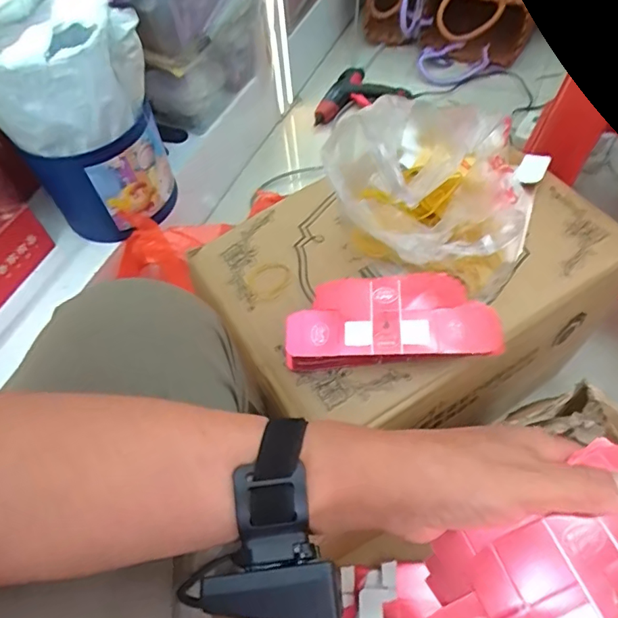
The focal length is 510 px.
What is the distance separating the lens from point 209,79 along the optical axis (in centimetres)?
95.7

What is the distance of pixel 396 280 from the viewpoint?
1.628 ft

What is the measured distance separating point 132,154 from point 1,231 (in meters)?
0.222

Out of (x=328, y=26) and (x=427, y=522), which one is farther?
(x=328, y=26)

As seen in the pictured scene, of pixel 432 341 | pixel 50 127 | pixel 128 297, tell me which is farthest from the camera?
pixel 50 127

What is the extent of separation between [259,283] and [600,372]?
55.0 centimetres

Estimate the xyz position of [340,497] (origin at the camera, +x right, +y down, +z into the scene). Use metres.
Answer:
(0.016, 0.094, 0.256)

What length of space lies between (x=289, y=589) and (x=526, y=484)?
0.428ft

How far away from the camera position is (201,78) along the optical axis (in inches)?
36.47

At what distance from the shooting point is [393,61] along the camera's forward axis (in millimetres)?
1371

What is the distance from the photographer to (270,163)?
1178 mm

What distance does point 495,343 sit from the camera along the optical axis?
18.91 inches

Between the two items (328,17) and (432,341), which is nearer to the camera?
(432,341)

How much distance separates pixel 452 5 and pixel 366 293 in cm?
98.6

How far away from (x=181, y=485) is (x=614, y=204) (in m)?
1.065

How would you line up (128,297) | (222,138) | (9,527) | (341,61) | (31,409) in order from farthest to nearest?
(341,61) > (222,138) > (128,297) > (31,409) > (9,527)

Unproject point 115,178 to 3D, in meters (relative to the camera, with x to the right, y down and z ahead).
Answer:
(-0.280, -0.189, 0.742)

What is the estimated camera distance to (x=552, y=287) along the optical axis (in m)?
0.515

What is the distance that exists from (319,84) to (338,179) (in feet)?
3.218

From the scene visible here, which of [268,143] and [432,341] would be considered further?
[268,143]

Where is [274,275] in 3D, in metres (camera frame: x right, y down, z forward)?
(-0.037, -0.036, 0.547)

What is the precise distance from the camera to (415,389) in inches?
18.55

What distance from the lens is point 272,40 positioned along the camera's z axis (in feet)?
3.459
